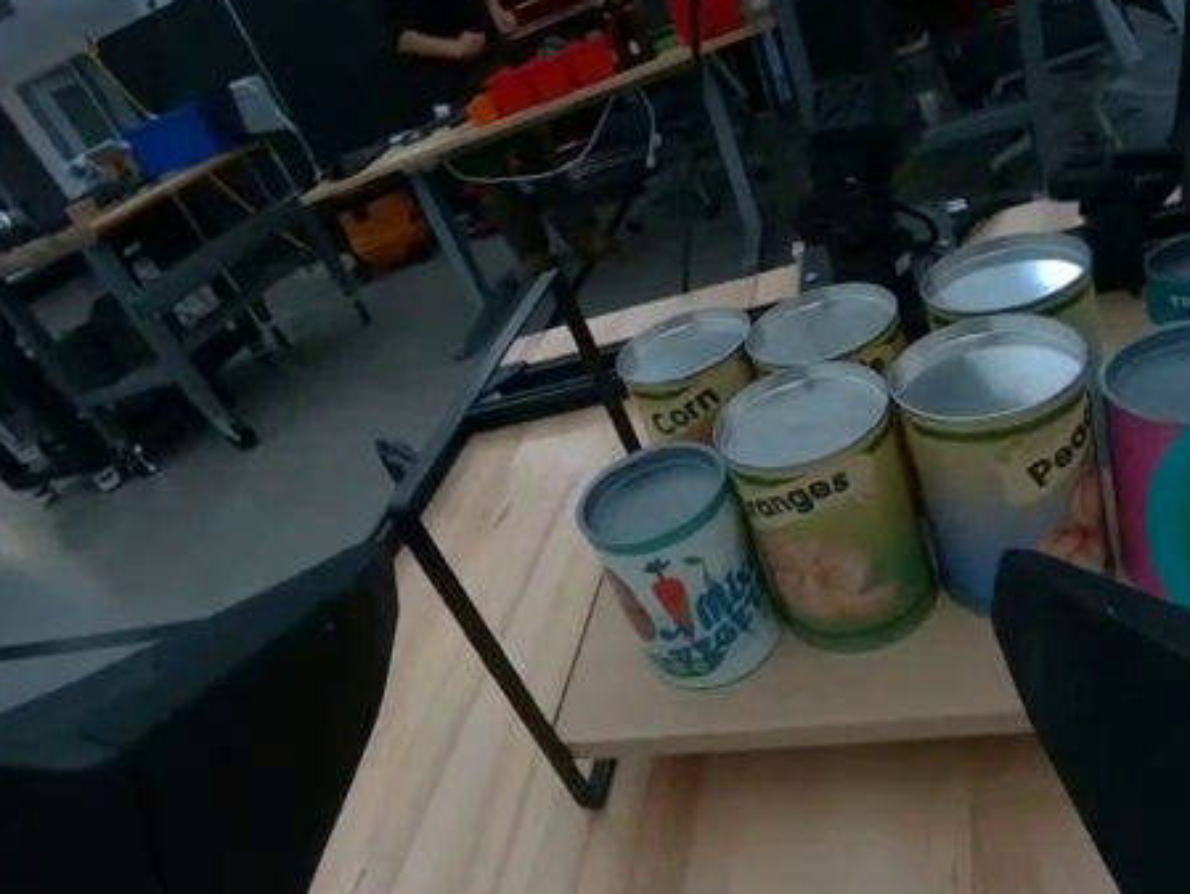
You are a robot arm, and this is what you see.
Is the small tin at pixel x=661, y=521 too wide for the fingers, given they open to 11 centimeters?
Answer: no
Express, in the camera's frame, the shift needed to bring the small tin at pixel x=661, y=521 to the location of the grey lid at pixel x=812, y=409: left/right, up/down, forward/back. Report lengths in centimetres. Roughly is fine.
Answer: right: 6 centimeters, up: 4 centimeters, back: 1 centimeter
